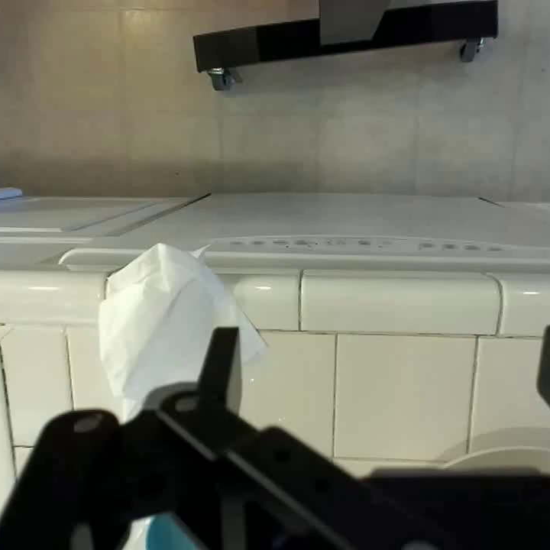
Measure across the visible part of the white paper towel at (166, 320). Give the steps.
True size ≈ 10.2 cm
Opposite edges: (100, 352), (227, 292)
Size in pixels = √((227 − 100)² + (352 − 292)²) = 140 px
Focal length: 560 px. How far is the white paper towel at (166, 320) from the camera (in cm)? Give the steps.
Depth = focal length × true size ÷ size in pixels = 560 × 10.2 ÷ 140 = 40.8 cm
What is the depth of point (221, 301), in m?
0.432
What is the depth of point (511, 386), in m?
0.449
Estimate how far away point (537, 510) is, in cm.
8.8
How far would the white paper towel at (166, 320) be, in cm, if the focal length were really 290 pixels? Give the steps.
Depth = focal length × true size ÷ size in pixels = 290 × 10.2 ÷ 140 = 21.1 cm
